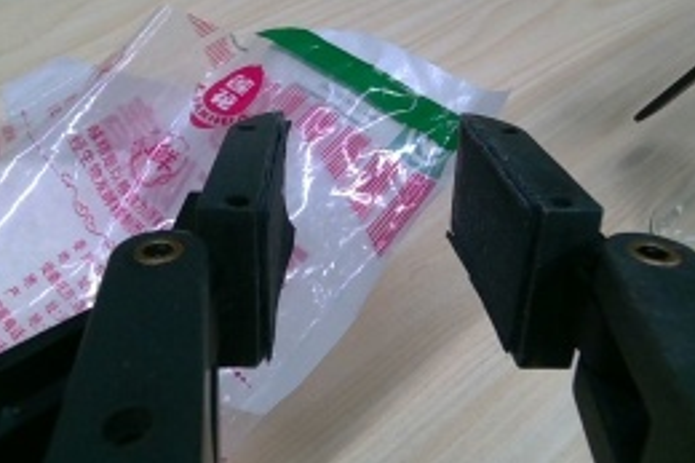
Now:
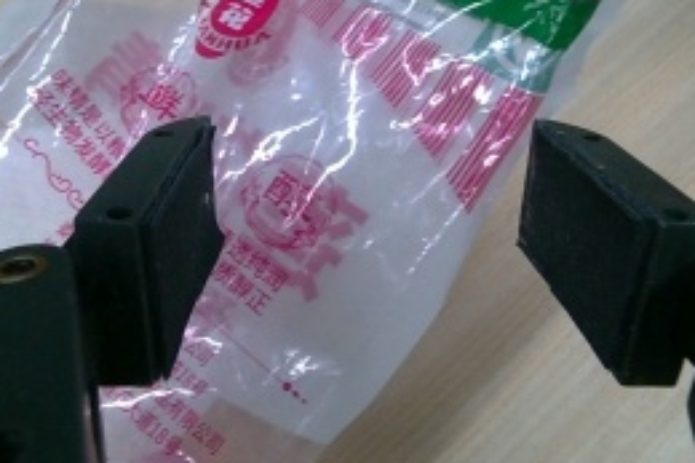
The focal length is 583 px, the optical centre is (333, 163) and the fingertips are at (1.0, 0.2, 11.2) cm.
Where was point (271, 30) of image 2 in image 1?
[249, 113]
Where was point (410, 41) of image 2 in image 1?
[350, 133]
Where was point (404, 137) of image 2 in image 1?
[340, 200]
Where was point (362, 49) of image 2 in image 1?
[315, 135]
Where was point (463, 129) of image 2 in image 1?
[380, 199]
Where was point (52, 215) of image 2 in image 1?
[72, 233]
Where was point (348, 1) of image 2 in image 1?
[309, 99]
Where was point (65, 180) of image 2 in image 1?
[85, 207]
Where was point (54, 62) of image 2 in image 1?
[88, 118]
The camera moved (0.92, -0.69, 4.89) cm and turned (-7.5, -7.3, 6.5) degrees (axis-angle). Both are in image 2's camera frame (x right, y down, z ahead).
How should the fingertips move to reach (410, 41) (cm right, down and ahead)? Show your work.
Match in image 1: (350, 133)
Lens distortion: small
Corrected for the turn = (350, 133) rotated by (7.5, 7.3, -6.5) degrees = (418, 49)
Parallax in x = 418 - 410 = 8 px, too small to triangulate
Depth ≈ 12.6 cm
Right of the camera = (x - centre x) × depth / focal length = (410 - 333) × 12.6 / 583 = 1.7 cm
Down from the camera = (y - centre y) × depth / focal length = (41 - 163) × 12.6 / 583 = -2.6 cm
From the fingertips = (right, down, depth) - fingertips = (1.7, -2.6, 12.6) - (1.0, 0.2, 11.2) = (0.7, -2.8, 1.4) cm
Between the fingers? no
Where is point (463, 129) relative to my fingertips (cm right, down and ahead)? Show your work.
Match in image 1: (380, 199)
Lens distortion: small, but there's too little parallax to triangulate reliably
Depth ≈ 11.8 cm
Right of the camera = (x - centre x) × depth / focal length = (463 - 333) × 11.8 / 583 = 2.6 cm
Down from the camera = (y - centre y) × depth / focal length = (129 - 163) × 11.8 / 583 = -0.7 cm
From the fingertips = (right, down, depth) - fingertips = (2.6, -0.7, 11.8) - (1.0, 0.2, 11.2) = (1.6, -0.9, 0.6) cm
Between the fingers? maybe
